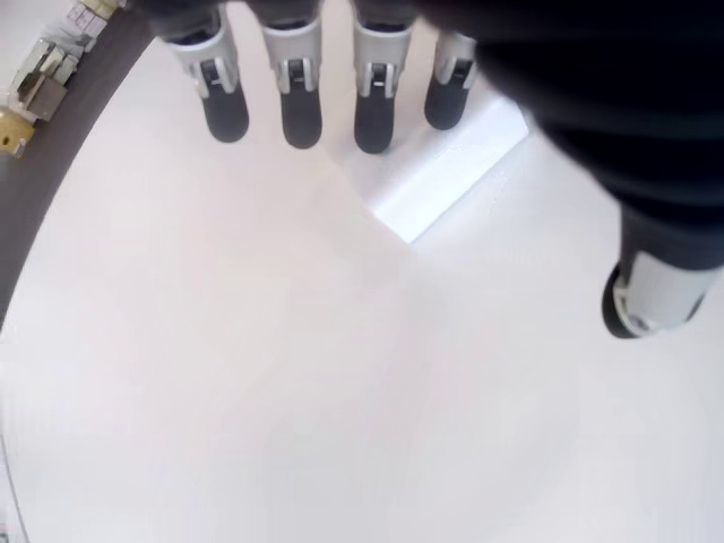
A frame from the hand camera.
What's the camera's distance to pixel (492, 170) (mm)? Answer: 166 mm
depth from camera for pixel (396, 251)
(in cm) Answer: 17.5 cm
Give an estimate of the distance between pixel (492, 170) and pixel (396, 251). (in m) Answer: 0.047 m
